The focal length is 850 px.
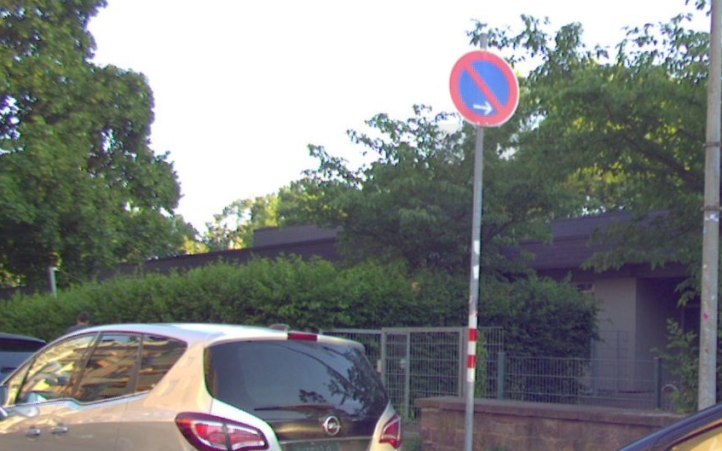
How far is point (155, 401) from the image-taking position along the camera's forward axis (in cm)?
500

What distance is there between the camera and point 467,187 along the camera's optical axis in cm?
1564

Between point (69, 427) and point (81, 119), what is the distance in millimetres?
19304

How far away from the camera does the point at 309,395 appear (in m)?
5.01

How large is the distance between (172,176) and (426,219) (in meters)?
18.1

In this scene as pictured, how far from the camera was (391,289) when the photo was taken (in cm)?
1383

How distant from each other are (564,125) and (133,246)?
658 inches

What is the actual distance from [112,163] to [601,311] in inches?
630

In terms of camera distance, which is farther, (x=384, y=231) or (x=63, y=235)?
(x=63, y=235)

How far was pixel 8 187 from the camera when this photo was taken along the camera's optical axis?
2154 cm

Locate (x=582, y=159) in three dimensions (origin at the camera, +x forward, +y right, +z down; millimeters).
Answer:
(12891, 3424, -1005)

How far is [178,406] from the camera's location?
16.0ft

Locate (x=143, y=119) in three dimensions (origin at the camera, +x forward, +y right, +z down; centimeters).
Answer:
(2580, -598, -284)

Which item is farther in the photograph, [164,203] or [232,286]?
[164,203]

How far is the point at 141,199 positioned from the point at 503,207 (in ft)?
55.7

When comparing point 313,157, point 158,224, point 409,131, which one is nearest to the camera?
point 409,131

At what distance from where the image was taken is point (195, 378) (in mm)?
4920

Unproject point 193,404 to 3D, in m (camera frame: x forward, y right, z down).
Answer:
(4.81, -0.90, 0.96)

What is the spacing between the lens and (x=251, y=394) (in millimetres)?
4859

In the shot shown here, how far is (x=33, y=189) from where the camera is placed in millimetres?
22356

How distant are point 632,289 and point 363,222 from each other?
7.61m

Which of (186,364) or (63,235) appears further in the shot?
(63,235)

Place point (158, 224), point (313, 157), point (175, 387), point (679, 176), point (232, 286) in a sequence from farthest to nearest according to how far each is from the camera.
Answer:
point (158, 224), point (313, 157), point (232, 286), point (679, 176), point (175, 387)
